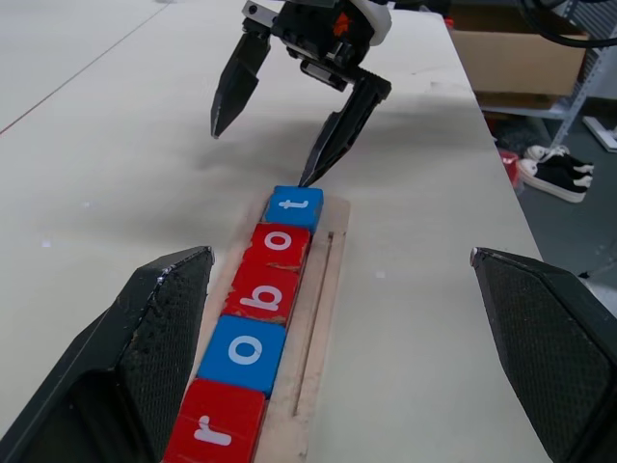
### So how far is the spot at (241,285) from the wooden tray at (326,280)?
about 4.2 cm

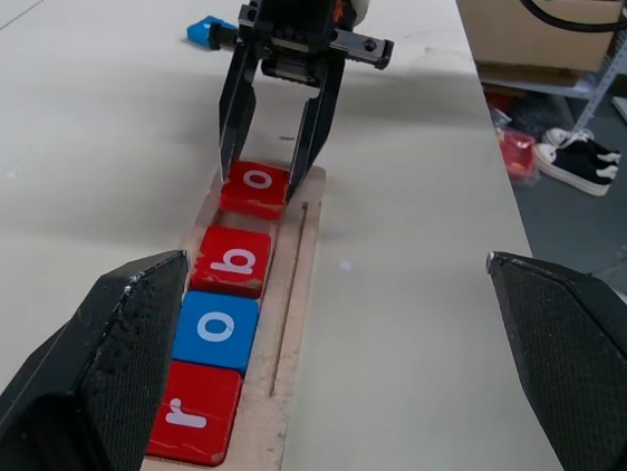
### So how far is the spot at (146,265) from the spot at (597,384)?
about 7.7 cm

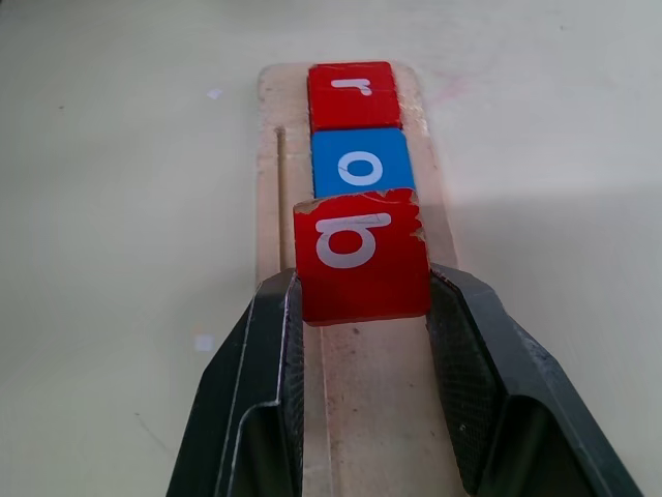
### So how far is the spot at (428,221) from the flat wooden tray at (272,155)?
about 5.4 cm

